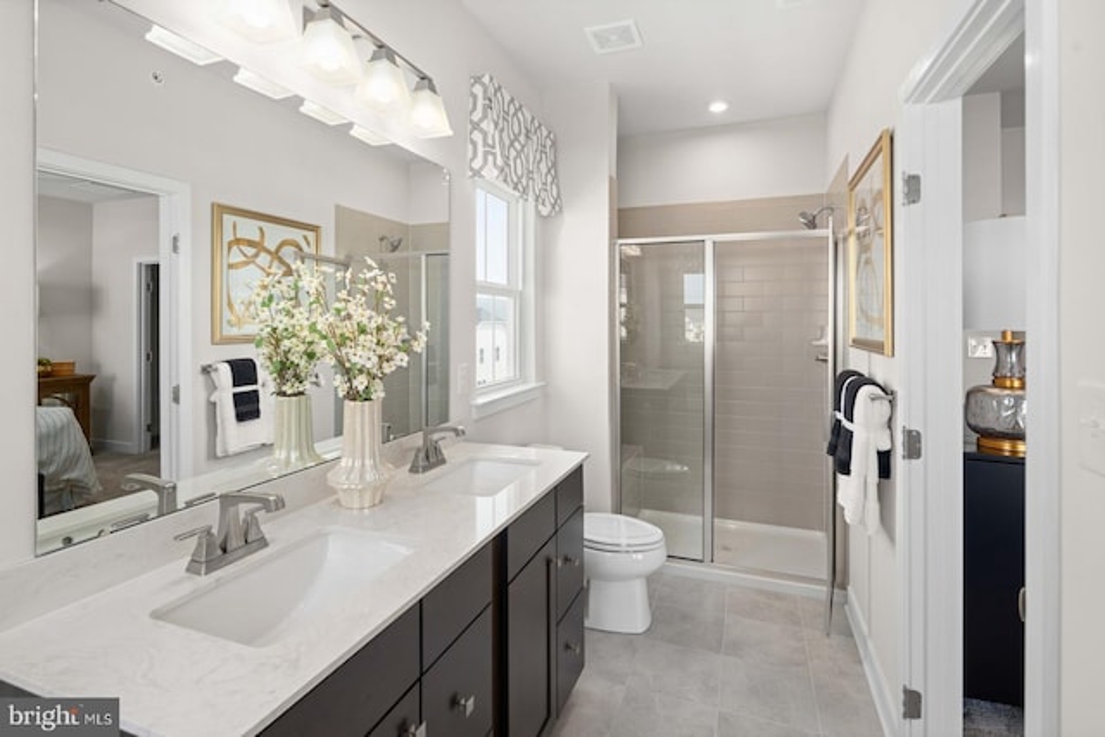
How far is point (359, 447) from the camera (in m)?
1.540
